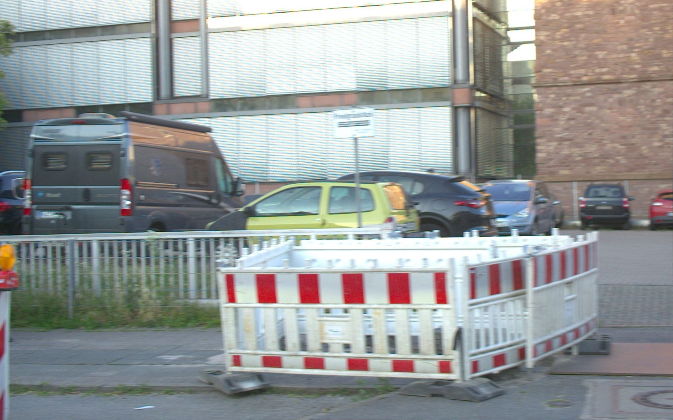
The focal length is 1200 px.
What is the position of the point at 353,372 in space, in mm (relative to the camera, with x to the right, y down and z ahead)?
(156, 1364, 9886)

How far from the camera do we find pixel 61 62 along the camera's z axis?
188 ft

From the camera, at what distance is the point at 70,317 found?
1509 cm

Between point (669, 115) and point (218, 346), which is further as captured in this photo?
point (669, 115)

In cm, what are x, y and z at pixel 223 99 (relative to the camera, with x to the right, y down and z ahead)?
(-506, -480, 5459)

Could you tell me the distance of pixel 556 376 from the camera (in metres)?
10.4

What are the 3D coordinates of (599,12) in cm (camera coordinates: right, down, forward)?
(1090, -792, 4939)

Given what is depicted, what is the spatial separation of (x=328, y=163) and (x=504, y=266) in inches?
1698

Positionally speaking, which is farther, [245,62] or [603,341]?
[245,62]

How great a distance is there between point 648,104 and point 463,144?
307 inches

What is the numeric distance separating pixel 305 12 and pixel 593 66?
12854mm

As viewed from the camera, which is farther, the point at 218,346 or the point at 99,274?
the point at 99,274

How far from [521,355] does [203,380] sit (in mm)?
2975

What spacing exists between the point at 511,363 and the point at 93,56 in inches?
1939

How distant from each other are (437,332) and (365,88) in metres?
40.7

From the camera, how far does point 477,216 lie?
20.1 meters

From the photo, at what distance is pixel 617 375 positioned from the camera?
1031 cm

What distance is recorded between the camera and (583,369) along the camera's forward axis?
1074 cm

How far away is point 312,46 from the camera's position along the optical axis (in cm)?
5309

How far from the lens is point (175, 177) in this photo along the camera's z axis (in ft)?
67.0

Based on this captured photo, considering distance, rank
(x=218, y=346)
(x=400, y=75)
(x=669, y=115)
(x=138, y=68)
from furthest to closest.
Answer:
(x=138, y=68)
(x=400, y=75)
(x=669, y=115)
(x=218, y=346)

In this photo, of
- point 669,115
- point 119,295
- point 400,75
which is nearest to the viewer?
point 119,295

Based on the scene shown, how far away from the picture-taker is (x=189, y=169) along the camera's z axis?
2111cm
